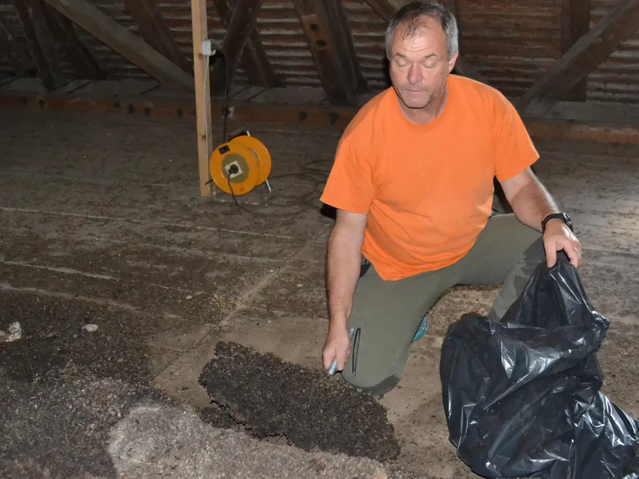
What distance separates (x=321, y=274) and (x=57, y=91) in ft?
16.0

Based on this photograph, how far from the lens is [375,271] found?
8.18 feet

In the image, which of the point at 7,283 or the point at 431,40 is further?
the point at 7,283

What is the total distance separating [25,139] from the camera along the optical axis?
5738 millimetres

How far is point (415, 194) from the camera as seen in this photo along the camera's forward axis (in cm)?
224

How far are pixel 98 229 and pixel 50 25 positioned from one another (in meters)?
3.58

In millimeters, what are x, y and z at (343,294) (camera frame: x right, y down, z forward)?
(67, 153, 2079)

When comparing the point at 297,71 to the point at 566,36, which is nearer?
the point at 566,36

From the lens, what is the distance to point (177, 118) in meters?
6.33

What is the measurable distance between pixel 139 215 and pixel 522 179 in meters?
2.34

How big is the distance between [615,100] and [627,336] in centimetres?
355

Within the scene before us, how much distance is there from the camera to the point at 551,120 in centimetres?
543

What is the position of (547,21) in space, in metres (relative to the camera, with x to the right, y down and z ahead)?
(1.55, -1.48, 5.14)

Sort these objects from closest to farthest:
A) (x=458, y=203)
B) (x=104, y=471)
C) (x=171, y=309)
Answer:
(x=104, y=471) → (x=458, y=203) → (x=171, y=309)

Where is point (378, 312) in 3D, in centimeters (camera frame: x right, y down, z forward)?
(19, 23, 239)

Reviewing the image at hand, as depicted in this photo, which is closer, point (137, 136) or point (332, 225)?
point (332, 225)

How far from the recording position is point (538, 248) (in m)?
2.36

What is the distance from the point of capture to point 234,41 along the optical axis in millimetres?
5740

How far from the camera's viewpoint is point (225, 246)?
11.8 feet

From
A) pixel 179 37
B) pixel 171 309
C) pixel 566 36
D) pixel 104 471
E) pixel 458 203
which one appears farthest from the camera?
pixel 179 37

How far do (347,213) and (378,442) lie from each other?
0.65m

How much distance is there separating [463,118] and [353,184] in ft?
1.25

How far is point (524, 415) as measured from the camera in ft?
6.11
